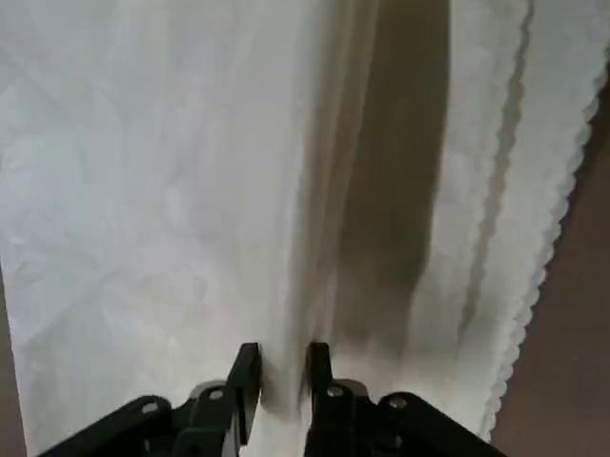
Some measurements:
Input: Does the surface at (x=289, y=47) appear deeper in the image than the surface at (x=183, y=168)?
(A) No (B) Yes
Output: A
Input: Does the surface at (x=211, y=104) appear deeper in the image than the surface at (x=453, y=248)?
(A) No (B) Yes
Output: B
Input: Does the surface at (x=63, y=335) appear deeper in the image than the surface at (x=532, y=327)?
(A) No (B) Yes
Output: B
Input: What depth would a depth sensor at the camera report for the surface at (x=413, y=135)?
(A) 123 mm (B) 29 mm (C) 59 mm (D) 14 mm
Output: A
Input: What distance is there between the surface at (x=289, y=47) and the surface at (x=183, y=168)?
(A) 21 mm (B) 81 mm (C) 33 mm (D) 52 mm
Output: B
